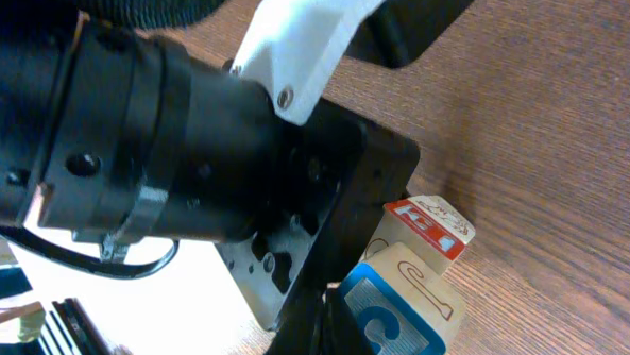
[request] Give me the depth of pixel 51,323. [cm] Tell me briefly.
[reply] About 39.8 centimeters from the camera.
[request] Estimate the distance from the camera to pixel 580,326. [cm] Tell me briefly.
[reply] About 16.0 centimeters from the camera.
[request] Quick one: depth of pixel 482,224 (cm)? Answer in a sentence.
[reply] I'd estimate 18.5 centimeters.
[request] Find the depth of pixel 615,210. [cm] Answer in a sentence.
[reply] I'd estimate 15.5 centimeters.
